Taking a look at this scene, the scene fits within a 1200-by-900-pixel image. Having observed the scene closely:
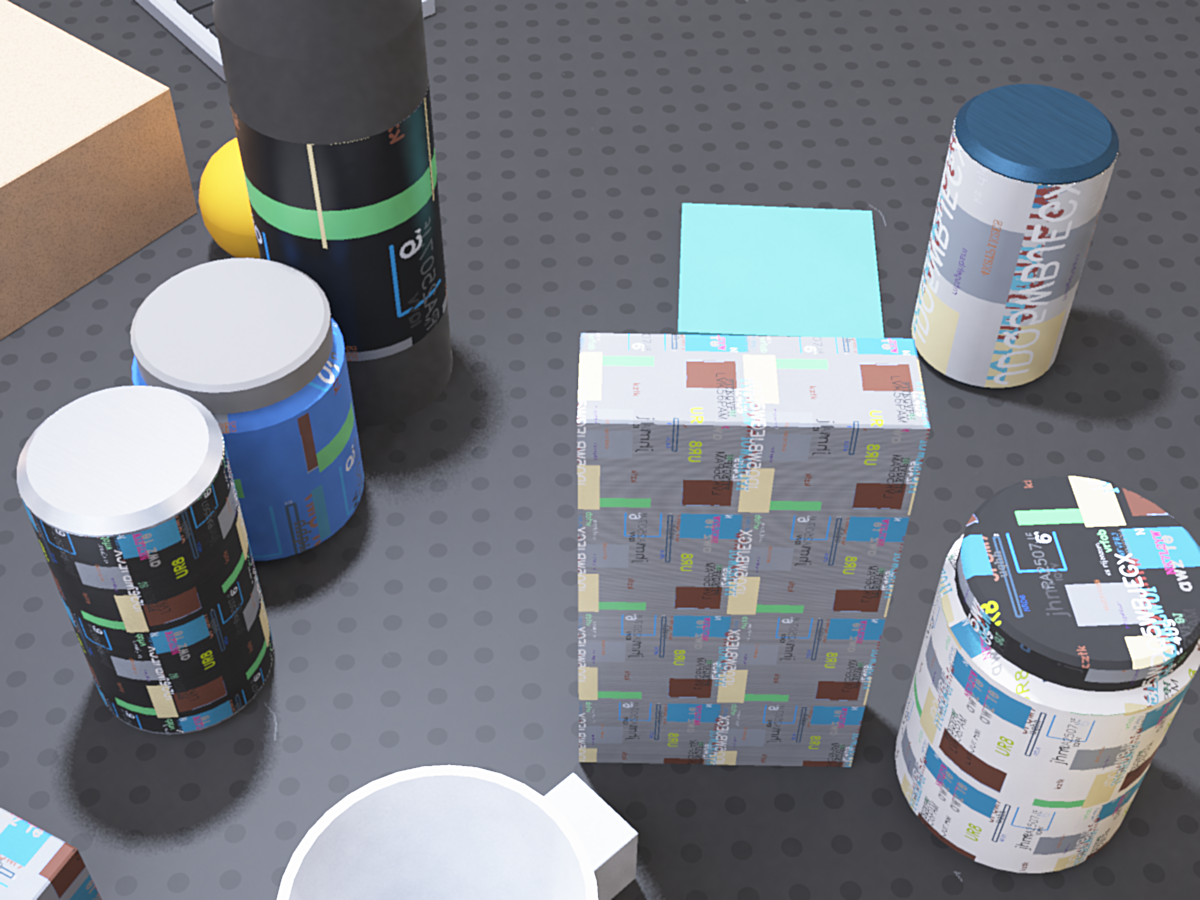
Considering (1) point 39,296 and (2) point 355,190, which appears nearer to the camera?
(2) point 355,190

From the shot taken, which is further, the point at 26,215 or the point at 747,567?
the point at 26,215

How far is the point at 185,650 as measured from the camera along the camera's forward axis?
0.539 metres

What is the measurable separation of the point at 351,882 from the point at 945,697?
195 millimetres

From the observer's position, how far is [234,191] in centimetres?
71.4

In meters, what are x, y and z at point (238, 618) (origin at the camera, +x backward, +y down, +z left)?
(-0.552, 0.059, 0.127)

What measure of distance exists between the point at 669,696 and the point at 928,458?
0.648ft

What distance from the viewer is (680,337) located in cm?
46.2

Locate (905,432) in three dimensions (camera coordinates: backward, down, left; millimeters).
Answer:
(-439, -5, -86)

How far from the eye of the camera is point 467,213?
30.92 inches

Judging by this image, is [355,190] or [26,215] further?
[26,215]

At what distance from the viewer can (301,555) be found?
63.5 centimetres

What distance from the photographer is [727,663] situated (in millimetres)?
523

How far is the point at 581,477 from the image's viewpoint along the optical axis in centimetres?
45.6

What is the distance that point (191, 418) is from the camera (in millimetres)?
518

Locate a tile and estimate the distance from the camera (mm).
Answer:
(778, 272), 748 mm

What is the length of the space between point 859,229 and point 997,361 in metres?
0.120

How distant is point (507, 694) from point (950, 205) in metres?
0.272
